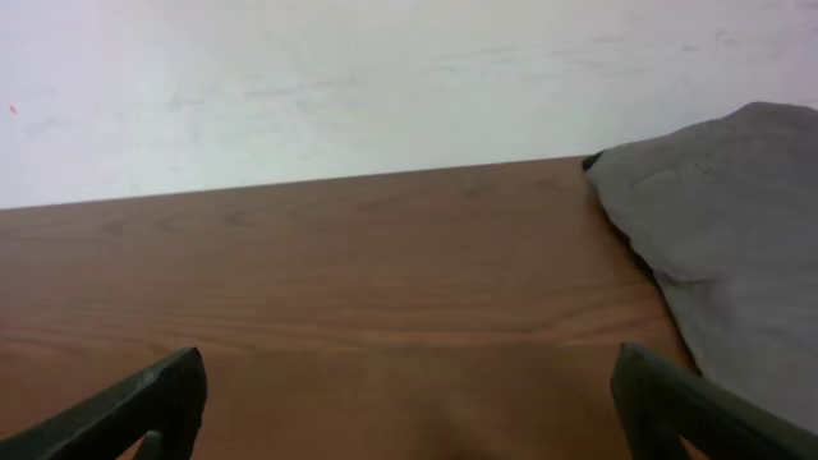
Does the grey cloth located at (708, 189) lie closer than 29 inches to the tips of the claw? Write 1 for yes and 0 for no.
1

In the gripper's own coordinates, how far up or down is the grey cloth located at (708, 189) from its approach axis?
down 2.0 inches

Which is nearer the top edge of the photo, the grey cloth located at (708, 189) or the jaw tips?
the grey cloth located at (708, 189)

